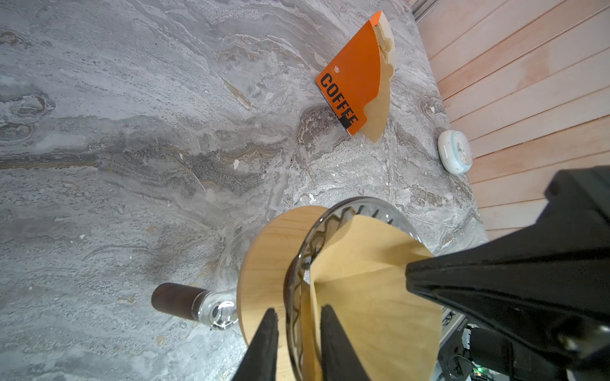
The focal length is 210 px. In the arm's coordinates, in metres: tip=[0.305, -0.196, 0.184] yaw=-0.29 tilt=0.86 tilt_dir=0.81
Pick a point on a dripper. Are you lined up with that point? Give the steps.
Dripper: pixel (299, 264)
Going straight down, the gripper lands at: (297, 319)
Offset right in the picture ≈ 0.000 m
Offset up in the picture ≈ 0.022 m
Picture right, in the arm's axes = (cos(yaw), sin(yaw)) = (cos(-0.29), sin(-0.29)) = (0.958, -0.286)
Picture up, in the arm's axes = (-sin(yaw), cos(yaw)) = (0.286, 0.958)
Move = offset right * picture right + offset up * picture up = 0.000 * (0.958, -0.286) + 0.022 * (0.286, 0.958) = (0.006, 0.021) m
New position = tip + move = (0.305, -0.196) + (0.006, 0.021) = (0.311, -0.175) m
Length of the move = sqrt(0.006^2 + 0.021^2) = 0.022 m
Lined up (within 0.02 m)? 0.022 >= 0.02, so no
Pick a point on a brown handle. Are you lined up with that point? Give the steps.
Brown handle: pixel (175, 298)
Going straight down, the gripper lands at: (297, 319)
Offset right in the picture ≈ -0.048 m
Offset up in the picture ≈ -0.002 m
Picture right, in the arm's axes = (cos(yaw), sin(yaw)) = (cos(-0.29), sin(-0.29)) = (0.958, -0.286)
Picture up, in the arm's axes = (-sin(yaw), cos(yaw)) = (0.286, 0.958)
Move = offset right * picture right + offset up * picture up = -0.048 * (0.958, -0.286) + (-0.002) * (0.286, 0.958) = (-0.047, 0.012) m
New position = tip + move = (0.305, -0.196) + (-0.047, 0.012) = (0.258, -0.184) m
Length of the move = sqrt((-0.047)^2 + 0.012^2) = 0.049 m
Lined up (within 0.02 m)? 0.049 >= 0.02, so no
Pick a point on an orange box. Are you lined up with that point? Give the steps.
Orange box: pixel (349, 83)
Going straight down, the gripper lands at: (297, 319)
Offset right in the picture ≈ 0.156 m
Offset up in the picture ≈ 0.276 m
Picture right, in the arm's axes = (cos(yaw), sin(yaw)) = (cos(-0.29), sin(-0.29)) = (0.958, -0.286)
Picture up, in the arm's axes = (-sin(yaw), cos(yaw)) = (0.286, 0.958)
Move = offset right * picture right + offset up * picture up = 0.156 * (0.958, -0.286) + 0.276 * (0.286, 0.958) = (0.228, 0.220) m
New position = tip + move = (0.305, -0.196) + (0.228, 0.220) = (0.533, 0.024) m
Length of the move = sqrt(0.228^2 + 0.220^2) = 0.317 m
Lined up (within 0.02 m)? 0.317 >= 0.02, so no
